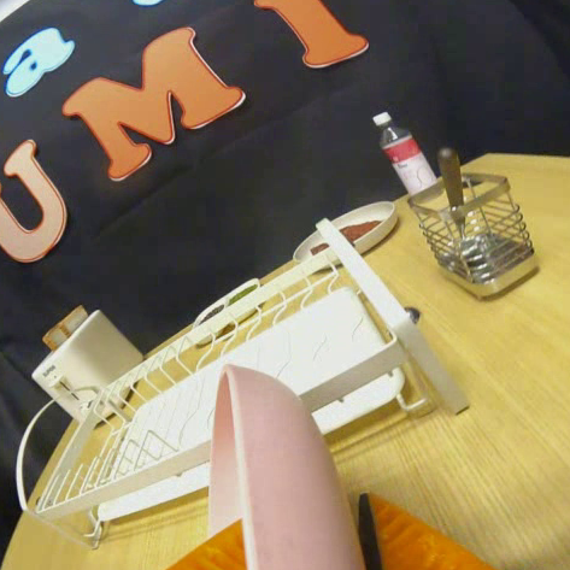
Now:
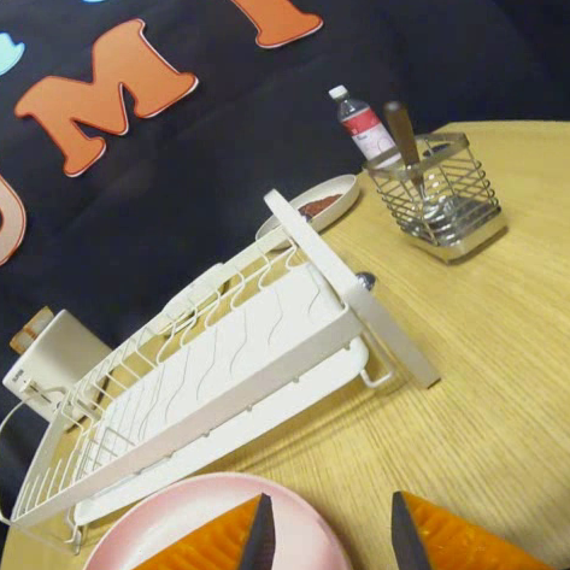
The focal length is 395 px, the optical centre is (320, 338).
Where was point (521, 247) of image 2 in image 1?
[550, 288]
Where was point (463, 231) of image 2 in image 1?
[497, 271]
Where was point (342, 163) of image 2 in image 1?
[382, 189]
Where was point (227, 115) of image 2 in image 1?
[271, 132]
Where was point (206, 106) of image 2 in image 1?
[251, 122]
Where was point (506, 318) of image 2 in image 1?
[532, 354]
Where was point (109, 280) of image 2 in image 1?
[143, 284]
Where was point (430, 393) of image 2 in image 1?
[459, 418]
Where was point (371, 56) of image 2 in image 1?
[414, 82]
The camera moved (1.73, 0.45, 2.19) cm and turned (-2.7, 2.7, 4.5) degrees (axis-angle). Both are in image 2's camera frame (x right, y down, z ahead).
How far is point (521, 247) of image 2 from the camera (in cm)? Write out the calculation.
In image 1: (550, 288)
Lens distortion: too large to triangulate
Depth: about 27.1 cm
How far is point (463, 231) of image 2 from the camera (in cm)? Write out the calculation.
In image 1: (497, 271)
Lens distortion: too large to triangulate
Depth: about 28.7 cm
